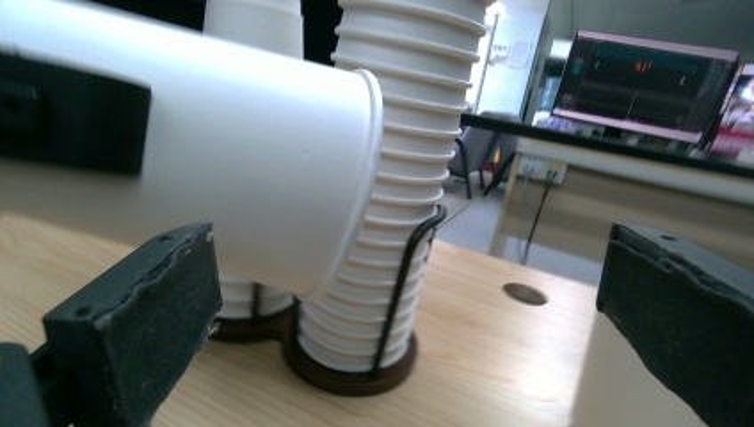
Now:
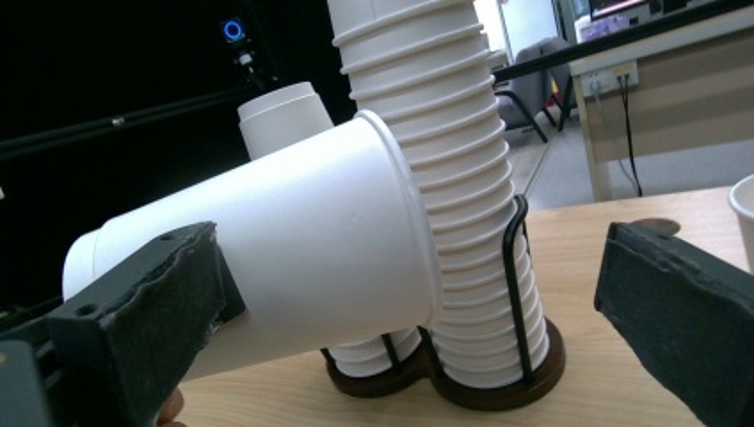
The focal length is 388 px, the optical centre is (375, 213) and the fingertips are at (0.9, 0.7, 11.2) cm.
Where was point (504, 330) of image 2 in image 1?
[373, 319]
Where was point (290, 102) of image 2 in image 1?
[272, 7]
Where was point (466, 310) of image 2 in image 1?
[349, 286]
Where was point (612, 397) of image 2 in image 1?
[437, 414]
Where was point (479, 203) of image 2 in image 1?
[406, 189]
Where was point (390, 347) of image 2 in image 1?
[256, 297]
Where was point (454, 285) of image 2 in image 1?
[353, 258]
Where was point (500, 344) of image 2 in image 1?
[363, 331]
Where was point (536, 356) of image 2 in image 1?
[389, 356]
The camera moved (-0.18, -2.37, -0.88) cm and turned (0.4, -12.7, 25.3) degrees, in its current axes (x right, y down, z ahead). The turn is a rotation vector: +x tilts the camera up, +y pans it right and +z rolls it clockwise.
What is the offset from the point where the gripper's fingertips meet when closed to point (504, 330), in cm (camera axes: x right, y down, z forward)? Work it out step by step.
Match in image 1: (373, 319)
Lens distortion: small
Without the rotation = (373, 319) rotated by (-0.4, 12.7, -25.3) degrees = (506, 297)
Shift in y = 297 - 330 = -33 px
Pixels from centre = 297 - 213 = 84 px
Depth = (focal length * move down - pixels from centre * move ahead) / shift = (388 * (-2.37) - 84 * (-0.88)) / (-33) = (-919.56 - (-73.92)) / (-33) = -845.64 / (-33) = 25.6 cm
Right of the camera = (x - centre x) * depth / focal length = (504 - 375) * 25.6 / 388 = 8.5 cm
Down from the camera = (y - centre y) * depth / focal length = (330 - 213) * 25.6 / 388 = 7.7 cm
Offset = (right, down, depth) - fingertips = (8.5, 7.7, 25.6) - (0.9, 0.7, 11.2) = (7.6, 7.0, 14.4) cm
If I closed now, would that point be between the fingertips? no
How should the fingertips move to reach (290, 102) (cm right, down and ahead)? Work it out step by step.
Match in image 1: (272, 7)
Lens distortion: small
Without the rotation = (272, 7) rotated by (-0.4, 12.7, -25.3) degrees = (286, 64)
Shift in y = 64 - 102 = -38 px
Pixels from centre = 64 - 213 = -149 px
Depth = (focal length * move down - pixels from centre * move ahead) / shift = (388 * (-2.37) - (-149) * (-0.88)) / (-38) = (-919.56 - 131.12) / (-38) = -1050.68 / (-38) = 27.6 cm
Right of the camera = (x - centre x) * depth / focal length = (290 - 375) * 27.6 / 388 = -6.0 cm
Down from the camera = (y - centre y) * depth / focal length = (102 - 213) * 27.6 / 388 = -7.9 cm
Offset = (right, down, depth) - fingertips = (-6.0, -7.9, 27.6) - (0.9, 0.7, 11.2) = (-6.9, -8.6, 16.4) cm
If I closed now, would that point be between the fingertips? no
